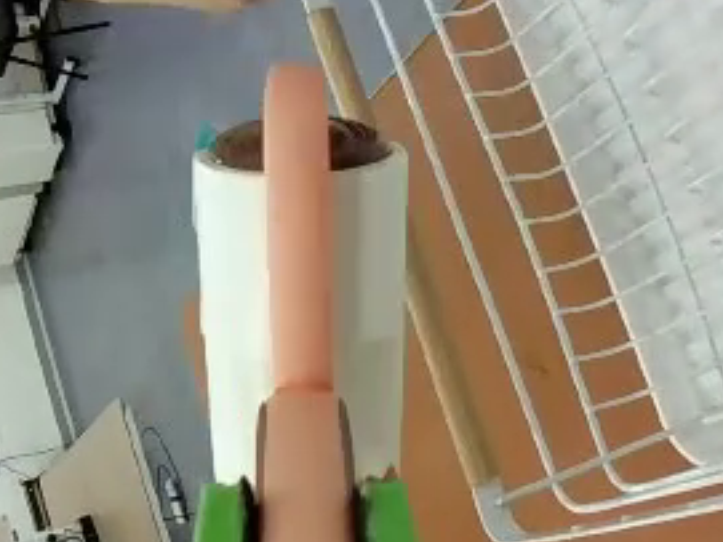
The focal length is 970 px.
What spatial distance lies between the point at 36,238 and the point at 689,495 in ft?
17.12

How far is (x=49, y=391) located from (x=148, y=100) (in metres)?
2.15

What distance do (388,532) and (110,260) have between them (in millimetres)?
4166

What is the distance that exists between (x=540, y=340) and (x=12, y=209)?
4.43 meters

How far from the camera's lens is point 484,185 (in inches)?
23.75

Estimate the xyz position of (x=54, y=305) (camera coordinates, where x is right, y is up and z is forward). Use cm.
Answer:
(-168.6, -18.4, 513.5)

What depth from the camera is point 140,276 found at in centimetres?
389.1

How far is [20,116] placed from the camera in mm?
3995

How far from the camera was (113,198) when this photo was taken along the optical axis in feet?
13.25

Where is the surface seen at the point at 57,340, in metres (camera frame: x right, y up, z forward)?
(-1.686, -0.379, 5.176)

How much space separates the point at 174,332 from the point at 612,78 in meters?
3.28

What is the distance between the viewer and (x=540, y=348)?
22.85 inches

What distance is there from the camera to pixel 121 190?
12.924 feet

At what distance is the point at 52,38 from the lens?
4.04m

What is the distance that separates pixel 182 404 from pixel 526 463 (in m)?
3.21

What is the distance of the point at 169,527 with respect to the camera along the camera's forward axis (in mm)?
1847

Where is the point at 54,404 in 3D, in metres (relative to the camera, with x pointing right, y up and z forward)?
(-1.654, -0.714, 5.004)

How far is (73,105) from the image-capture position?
435.1 cm
